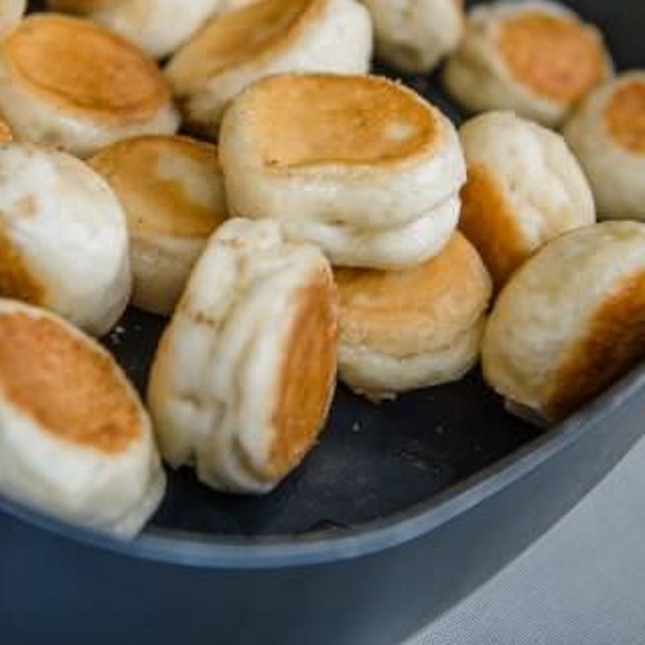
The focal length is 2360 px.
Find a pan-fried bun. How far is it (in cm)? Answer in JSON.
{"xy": [246, 360], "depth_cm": 49.8}
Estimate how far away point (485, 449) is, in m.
0.558
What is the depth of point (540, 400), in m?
0.553
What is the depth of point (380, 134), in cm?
55.9
